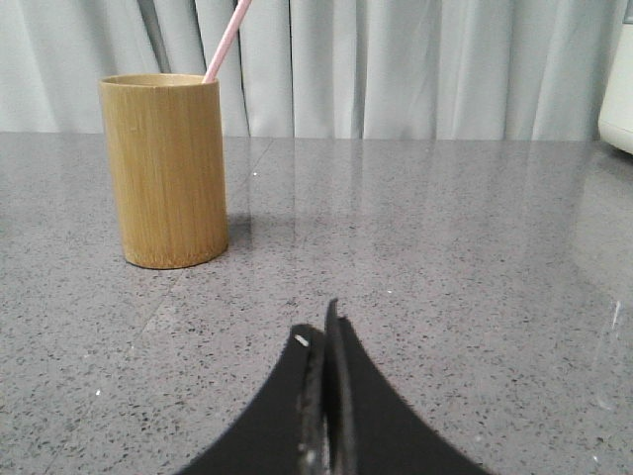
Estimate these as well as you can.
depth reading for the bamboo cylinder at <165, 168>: 33.2cm
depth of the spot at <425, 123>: 75.0cm
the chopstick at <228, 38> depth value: 34.9cm
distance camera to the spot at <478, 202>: 49.4cm
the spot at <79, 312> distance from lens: 30.8cm
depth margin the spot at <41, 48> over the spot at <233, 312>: 43.7cm
